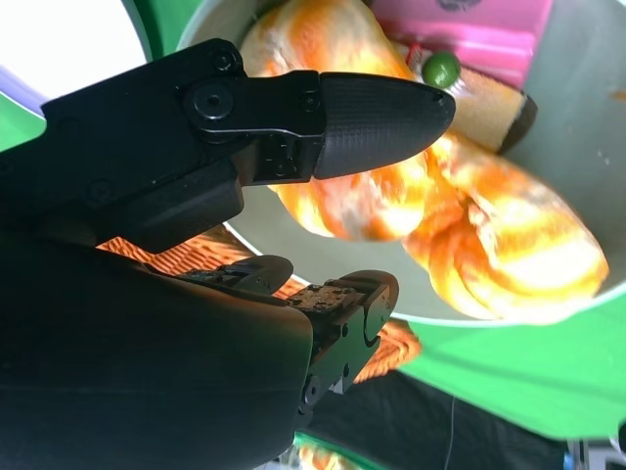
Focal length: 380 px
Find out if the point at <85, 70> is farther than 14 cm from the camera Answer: Yes
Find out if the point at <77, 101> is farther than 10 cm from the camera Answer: No
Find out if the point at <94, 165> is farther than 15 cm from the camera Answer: No
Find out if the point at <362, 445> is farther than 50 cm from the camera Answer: Yes
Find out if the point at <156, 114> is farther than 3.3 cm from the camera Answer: Yes
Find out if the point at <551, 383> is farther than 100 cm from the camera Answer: No
